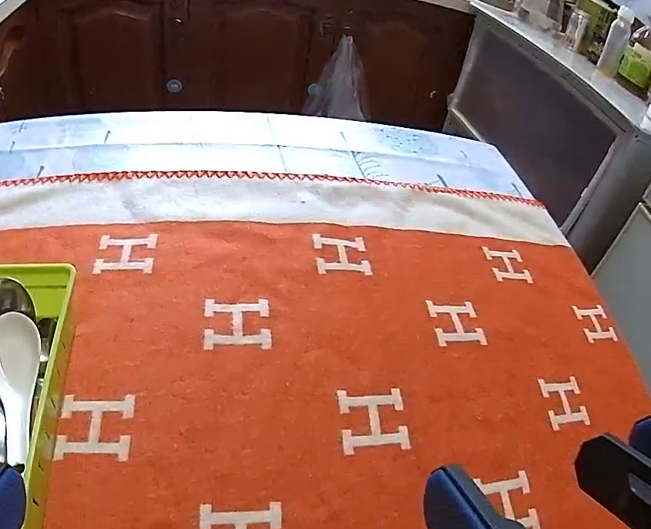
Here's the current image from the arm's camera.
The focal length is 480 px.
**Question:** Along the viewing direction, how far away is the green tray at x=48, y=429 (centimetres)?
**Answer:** 21.5 centimetres, roughly.

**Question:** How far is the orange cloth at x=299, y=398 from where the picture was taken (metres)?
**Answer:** About 0.293 metres.

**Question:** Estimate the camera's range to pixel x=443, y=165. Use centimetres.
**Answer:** Somewhere near 56.4 centimetres.

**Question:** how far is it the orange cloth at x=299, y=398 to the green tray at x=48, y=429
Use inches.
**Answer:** Roughly 6.1 inches in a straight line.

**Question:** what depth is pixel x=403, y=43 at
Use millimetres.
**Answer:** Pixel x=403, y=43 sits about 1175 millimetres away.

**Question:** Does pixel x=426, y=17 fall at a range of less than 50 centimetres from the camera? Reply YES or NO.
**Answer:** NO

